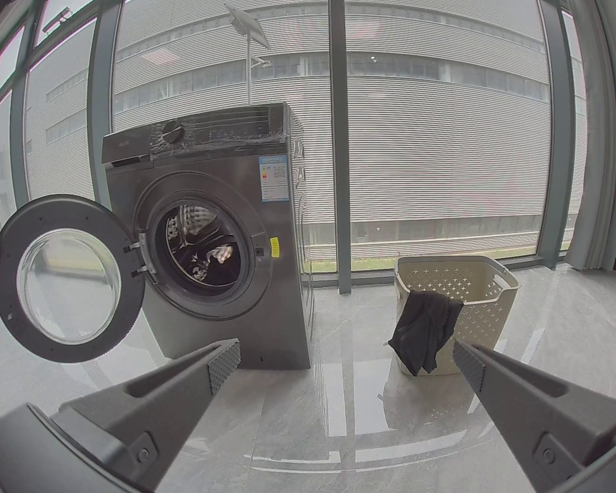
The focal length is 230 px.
What's the range from the camera to the laundry basket at (x=469, y=286), in inches? 29.7 inches
how much deeper in the frame is the spot at pixel (x=336, y=268) than the spot at pixel (x=418, y=140)
Answer in inches. 11.3 inches
Between the spot at pixel (x=545, y=159) and the spot at pixel (x=525, y=333), which is further from where the shot was taken? the spot at pixel (x=545, y=159)
